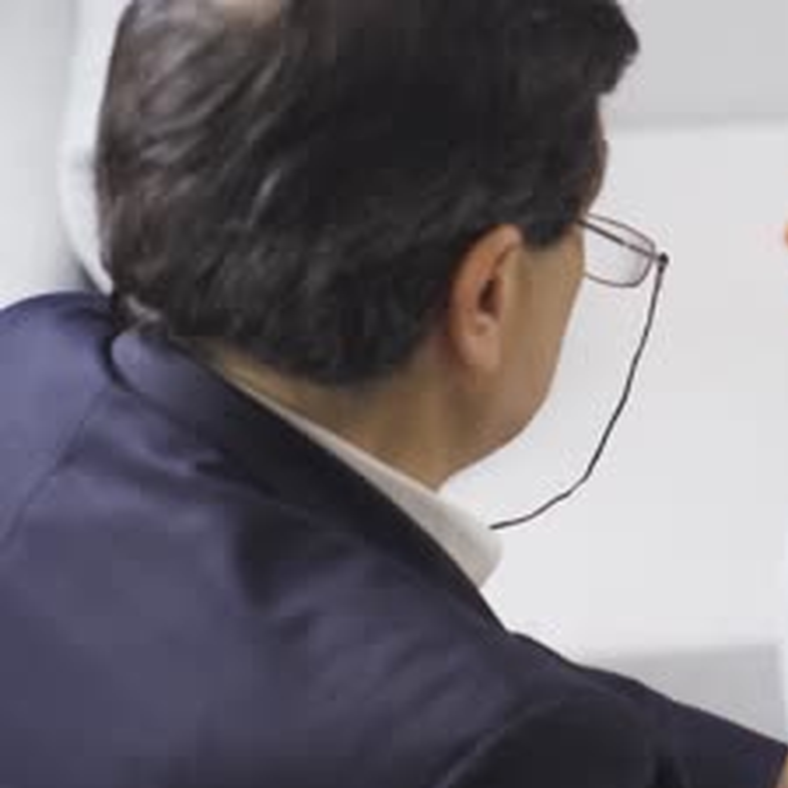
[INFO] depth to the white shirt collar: 1.50 meters
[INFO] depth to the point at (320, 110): 1.41 meters
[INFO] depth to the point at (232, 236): 1.44 meters
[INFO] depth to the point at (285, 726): 1.39 meters
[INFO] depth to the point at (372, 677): 1.40 meters
